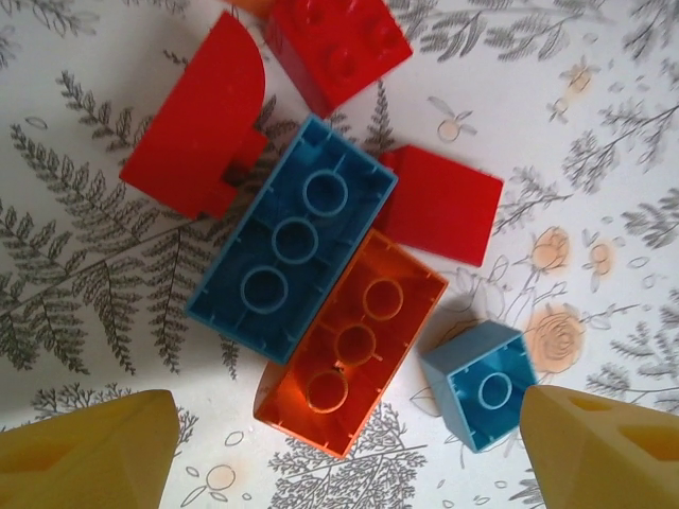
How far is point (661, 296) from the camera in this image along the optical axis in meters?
0.188

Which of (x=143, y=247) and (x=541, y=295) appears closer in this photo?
(x=143, y=247)

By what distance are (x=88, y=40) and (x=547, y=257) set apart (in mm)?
176

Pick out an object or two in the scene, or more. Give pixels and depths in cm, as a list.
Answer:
- orange brick (353, 345): 12.7 cm
- small blue brick (480, 387): 13.7 cm

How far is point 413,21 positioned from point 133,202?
0.366ft

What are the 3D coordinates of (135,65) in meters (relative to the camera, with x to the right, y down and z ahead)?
(-0.061, -0.056, 0.121)

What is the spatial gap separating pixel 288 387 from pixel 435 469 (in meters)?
0.077

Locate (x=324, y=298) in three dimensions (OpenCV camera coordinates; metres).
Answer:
(-0.005, 0.012, 0.118)

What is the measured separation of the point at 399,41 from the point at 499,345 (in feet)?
0.329

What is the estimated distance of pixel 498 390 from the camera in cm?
14.2

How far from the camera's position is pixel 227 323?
4.48 inches

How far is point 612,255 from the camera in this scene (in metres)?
0.177

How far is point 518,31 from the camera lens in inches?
6.14

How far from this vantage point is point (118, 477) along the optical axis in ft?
0.234

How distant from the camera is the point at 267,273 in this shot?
0.380 ft

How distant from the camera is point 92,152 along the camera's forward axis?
11.9 centimetres

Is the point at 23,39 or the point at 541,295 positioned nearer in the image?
the point at 23,39

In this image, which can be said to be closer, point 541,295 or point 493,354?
point 493,354
